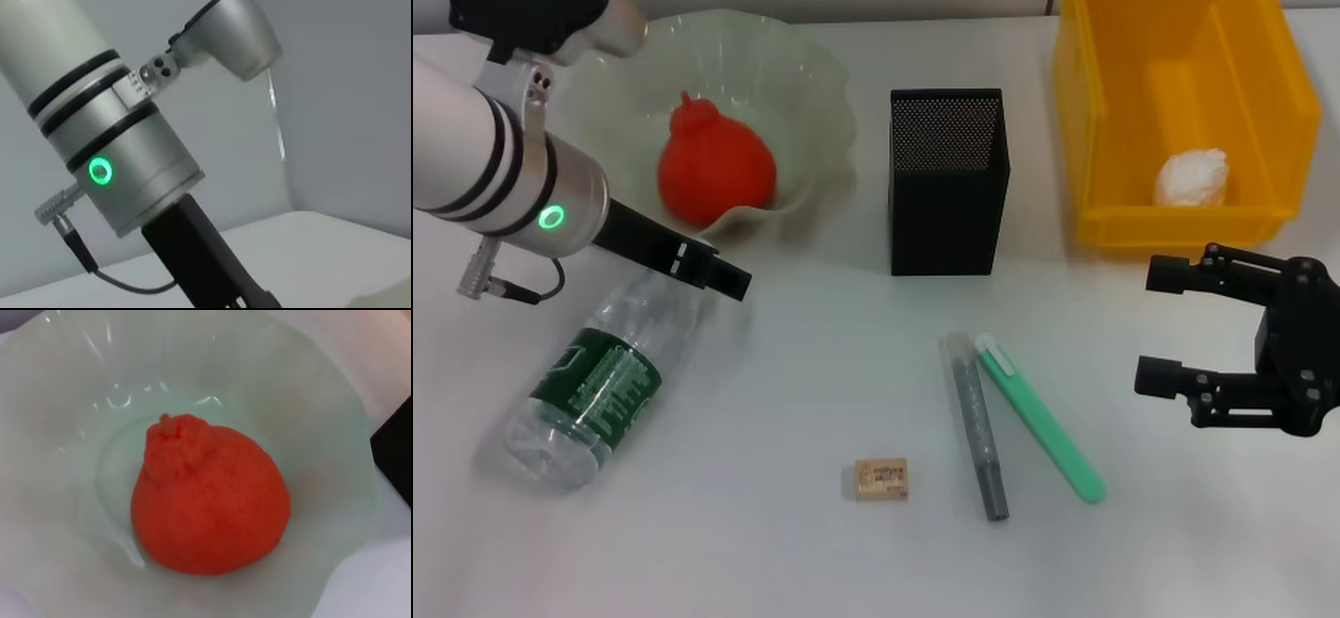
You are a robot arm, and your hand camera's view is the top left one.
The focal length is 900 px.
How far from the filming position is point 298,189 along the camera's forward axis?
1.044m

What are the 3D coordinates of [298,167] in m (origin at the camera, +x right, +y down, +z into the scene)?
(0.104, 0.015, 1.031)

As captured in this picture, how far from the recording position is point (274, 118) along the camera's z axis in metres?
1.038

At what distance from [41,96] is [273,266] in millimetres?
465

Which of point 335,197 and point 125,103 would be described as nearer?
point 125,103

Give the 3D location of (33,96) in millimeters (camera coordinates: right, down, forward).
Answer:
(-88, -30, 455)

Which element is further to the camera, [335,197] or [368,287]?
[335,197]

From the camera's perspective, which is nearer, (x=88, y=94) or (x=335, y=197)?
(x=88, y=94)

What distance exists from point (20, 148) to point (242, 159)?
10.16 inches

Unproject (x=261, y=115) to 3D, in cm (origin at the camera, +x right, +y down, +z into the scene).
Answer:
(6.3, -4.4, 103.2)

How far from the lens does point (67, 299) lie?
0.878 meters

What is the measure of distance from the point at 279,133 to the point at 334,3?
199 millimetres

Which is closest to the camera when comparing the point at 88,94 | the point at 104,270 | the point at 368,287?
the point at 88,94

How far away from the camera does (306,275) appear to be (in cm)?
83.2

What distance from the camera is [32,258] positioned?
0.941m

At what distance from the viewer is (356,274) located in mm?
812

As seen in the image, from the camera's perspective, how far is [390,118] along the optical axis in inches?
33.98

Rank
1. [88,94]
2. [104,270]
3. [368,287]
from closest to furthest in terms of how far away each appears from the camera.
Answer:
[88,94]
[368,287]
[104,270]

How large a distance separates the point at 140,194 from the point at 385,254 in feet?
1.480

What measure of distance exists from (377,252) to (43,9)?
0.500 m

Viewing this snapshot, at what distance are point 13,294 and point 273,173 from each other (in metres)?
0.325

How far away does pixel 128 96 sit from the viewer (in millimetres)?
454

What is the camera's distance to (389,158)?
88.2cm
